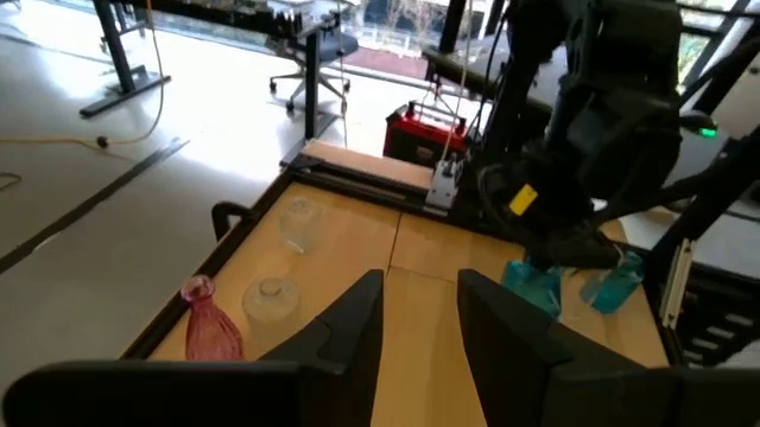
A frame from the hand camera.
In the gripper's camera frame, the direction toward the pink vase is down.
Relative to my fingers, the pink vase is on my left.
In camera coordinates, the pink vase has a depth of four hundred forty-eight millimetres.
